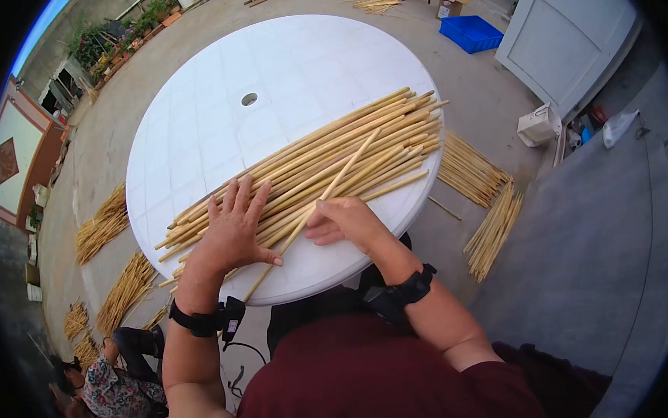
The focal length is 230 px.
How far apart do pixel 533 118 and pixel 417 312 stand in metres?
1.674

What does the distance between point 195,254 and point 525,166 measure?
1841mm

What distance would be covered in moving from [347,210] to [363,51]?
1.544 ft

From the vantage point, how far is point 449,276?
3.452 ft

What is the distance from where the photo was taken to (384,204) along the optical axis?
0.398 metres

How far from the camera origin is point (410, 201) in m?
0.398

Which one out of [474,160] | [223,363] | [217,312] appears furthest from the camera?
[474,160]

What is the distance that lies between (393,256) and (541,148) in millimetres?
1793

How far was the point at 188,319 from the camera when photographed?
9.22 inches

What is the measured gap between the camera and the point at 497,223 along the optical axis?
1082 mm

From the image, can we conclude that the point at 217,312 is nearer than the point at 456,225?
Yes

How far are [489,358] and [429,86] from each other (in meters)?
0.567

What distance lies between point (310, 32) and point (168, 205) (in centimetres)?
62.6

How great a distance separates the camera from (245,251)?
11.76 inches

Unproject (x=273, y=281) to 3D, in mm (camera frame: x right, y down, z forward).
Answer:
(-103, 122, 374)

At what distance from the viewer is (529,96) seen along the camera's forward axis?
4.504ft

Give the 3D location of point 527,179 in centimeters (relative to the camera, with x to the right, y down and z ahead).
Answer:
(131.7, -20.2, 117.5)

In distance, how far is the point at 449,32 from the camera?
1.542 metres

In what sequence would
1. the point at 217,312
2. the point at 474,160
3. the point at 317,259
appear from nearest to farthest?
the point at 217,312 < the point at 317,259 < the point at 474,160

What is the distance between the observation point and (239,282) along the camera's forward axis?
0.382 meters

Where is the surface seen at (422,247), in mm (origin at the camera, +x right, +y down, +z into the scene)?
(458, 200, 1142)

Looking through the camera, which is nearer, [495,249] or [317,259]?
[317,259]
